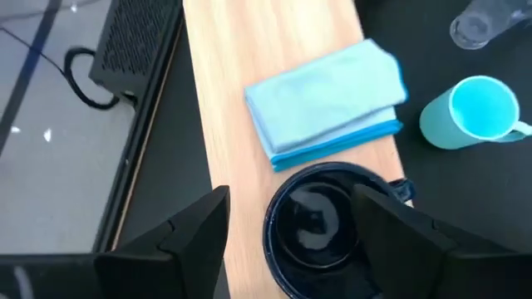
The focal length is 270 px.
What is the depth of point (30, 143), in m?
1.381
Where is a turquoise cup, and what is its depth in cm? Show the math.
Pixel: (470, 116)
Edges: (469, 77), (478, 143)
Size in pixels = sqrt((478 - 469)^2 + (143 - 77)^2) = 67 px
Actual size ≈ 8.8 cm
Depth = focal length * actual size / size in pixels = 270 * 8.8 / 67 = 35.5 cm
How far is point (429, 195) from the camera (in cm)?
41.5
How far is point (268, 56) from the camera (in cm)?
29.8
